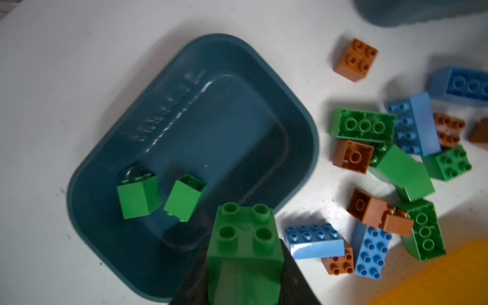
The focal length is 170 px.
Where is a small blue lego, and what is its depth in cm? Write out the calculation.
Location: (370, 243)
Opposite edges: (361, 276), (374, 228)
Size in the image = sqrt((374 - 361)^2 + (276 - 228)^2) = 50 px
Actual size: about 6.0 cm
Distance from the camera = focal length * actual size / size in the image = 170 * 6.0 / 50 = 20.4 cm
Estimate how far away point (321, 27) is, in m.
0.212
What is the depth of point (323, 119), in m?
0.220
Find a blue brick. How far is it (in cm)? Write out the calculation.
Location: (415, 138)
Opposite edges: (406, 98), (419, 155)
Size in the image = sqrt((419 - 406)^2 + (155 - 98)^2) = 58 px
Actual size: about 6.1 cm
Distance from the camera = focal length * actual size / size in the image = 170 * 6.1 / 58 = 17.9 cm
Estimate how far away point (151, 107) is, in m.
0.176
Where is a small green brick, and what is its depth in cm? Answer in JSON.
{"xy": [446, 164], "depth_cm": 20.0}
